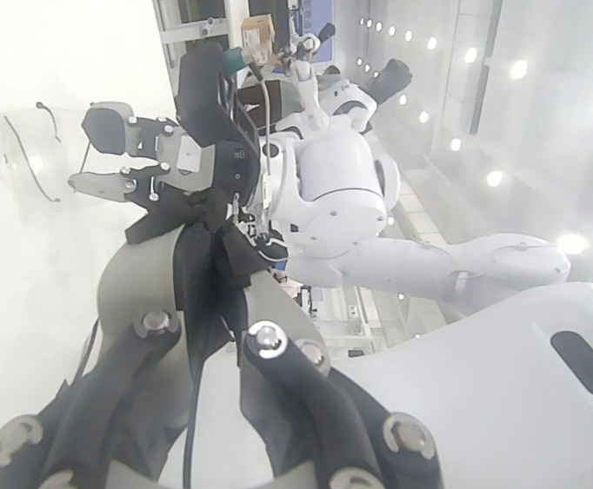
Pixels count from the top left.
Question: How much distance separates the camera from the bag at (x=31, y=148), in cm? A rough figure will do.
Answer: Approximately 32 centimeters.

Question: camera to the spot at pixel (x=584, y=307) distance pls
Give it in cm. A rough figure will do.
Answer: Approximately 43 centimeters.

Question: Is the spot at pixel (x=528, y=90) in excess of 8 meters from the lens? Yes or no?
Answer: No.

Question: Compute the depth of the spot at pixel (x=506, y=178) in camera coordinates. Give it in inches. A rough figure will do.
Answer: Approximately 199 inches.

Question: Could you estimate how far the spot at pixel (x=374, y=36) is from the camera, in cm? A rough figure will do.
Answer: Approximately 602 centimeters.

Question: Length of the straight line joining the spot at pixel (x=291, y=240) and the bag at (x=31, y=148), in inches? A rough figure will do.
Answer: Approximately 10 inches.

